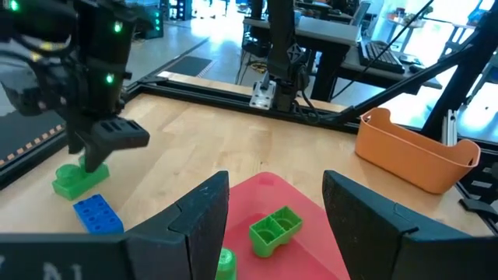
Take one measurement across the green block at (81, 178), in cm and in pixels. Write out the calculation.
Real span ≈ 4.3 cm
Edges: (71, 163), (89, 190)
Apparent span = √((89 − 71)² + (190 − 163)²) = 32 px
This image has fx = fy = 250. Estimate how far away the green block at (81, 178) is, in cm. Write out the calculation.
Distance from the camera = focal length × real span / apparent span = 250 × 4.3 / 32 = 33.6 cm
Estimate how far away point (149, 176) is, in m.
0.396
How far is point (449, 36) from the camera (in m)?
3.635
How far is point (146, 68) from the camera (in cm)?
307.6
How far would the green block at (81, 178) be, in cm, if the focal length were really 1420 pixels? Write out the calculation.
Distance from the camera = focal length × real span / apparent span = 1420 × 4.3 / 32 = 190.8 cm
